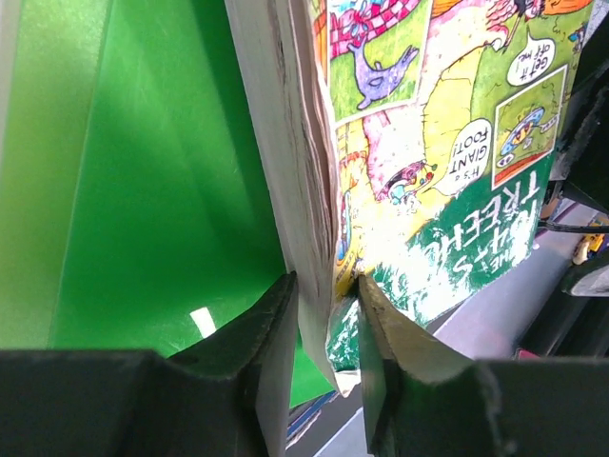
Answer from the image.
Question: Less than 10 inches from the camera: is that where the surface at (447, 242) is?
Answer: yes

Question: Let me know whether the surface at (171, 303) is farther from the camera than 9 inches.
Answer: no

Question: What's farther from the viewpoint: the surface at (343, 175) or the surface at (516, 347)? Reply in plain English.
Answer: My answer is the surface at (516, 347).

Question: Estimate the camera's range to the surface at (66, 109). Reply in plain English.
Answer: Its depth is about 3.8 inches.

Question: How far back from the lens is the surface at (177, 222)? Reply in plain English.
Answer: Looks like 4.8 inches.

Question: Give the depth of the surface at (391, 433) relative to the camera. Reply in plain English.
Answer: 2.5 inches.

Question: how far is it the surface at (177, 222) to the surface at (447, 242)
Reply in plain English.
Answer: Best guess: 3.9 inches.

